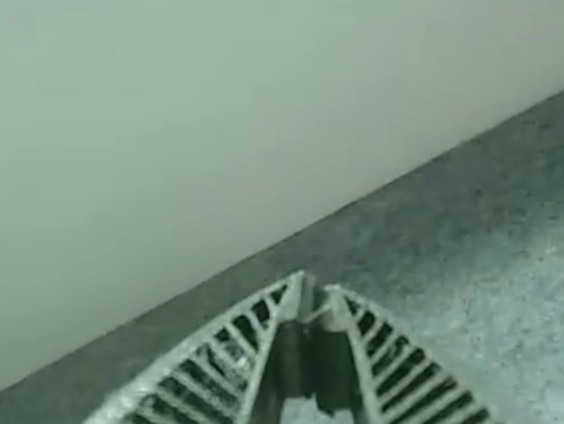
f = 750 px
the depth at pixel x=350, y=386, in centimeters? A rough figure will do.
roughly 11 centimeters
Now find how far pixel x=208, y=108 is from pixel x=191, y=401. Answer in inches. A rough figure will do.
roughly 15 inches
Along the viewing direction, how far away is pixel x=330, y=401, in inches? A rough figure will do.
roughly 5 inches
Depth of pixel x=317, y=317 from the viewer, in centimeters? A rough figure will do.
roughly 11 centimeters
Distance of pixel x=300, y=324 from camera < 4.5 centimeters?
no
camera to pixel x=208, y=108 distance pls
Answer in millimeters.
roughly 468 millimeters
